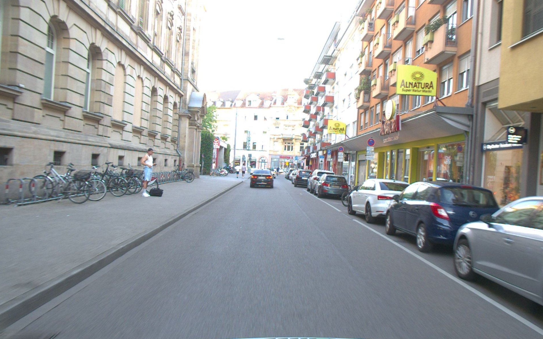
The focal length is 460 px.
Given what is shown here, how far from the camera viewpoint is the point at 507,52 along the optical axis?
13722 mm

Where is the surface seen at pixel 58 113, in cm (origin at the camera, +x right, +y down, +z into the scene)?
(-743, -185, 1617)

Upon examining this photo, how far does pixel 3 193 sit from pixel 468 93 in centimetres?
1678

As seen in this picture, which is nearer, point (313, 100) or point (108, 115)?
point (108, 115)

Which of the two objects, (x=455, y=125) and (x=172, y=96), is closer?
(x=455, y=125)

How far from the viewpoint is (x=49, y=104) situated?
15198 millimetres

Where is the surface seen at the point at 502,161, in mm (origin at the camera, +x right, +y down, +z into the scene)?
(8741, -271, 17386)

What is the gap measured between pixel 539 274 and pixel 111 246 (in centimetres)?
622

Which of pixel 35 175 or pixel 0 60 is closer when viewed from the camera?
pixel 0 60

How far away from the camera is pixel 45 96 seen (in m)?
14.7

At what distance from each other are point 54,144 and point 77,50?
3978 millimetres

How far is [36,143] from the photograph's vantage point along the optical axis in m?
14.1

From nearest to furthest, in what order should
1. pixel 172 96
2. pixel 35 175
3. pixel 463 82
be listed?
1. pixel 35 175
2. pixel 463 82
3. pixel 172 96

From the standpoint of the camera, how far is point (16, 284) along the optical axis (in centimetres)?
520

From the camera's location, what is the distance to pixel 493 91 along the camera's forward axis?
16625 mm

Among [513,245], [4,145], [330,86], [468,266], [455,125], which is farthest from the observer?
[330,86]

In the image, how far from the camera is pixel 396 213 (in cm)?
1179

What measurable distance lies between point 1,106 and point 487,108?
16276mm

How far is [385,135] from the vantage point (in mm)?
27770

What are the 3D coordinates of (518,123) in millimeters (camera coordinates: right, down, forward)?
(8820, -1579, 16358)

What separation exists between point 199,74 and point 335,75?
2089 cm

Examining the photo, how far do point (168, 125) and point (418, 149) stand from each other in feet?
58.2

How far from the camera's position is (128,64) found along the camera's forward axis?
23494mm
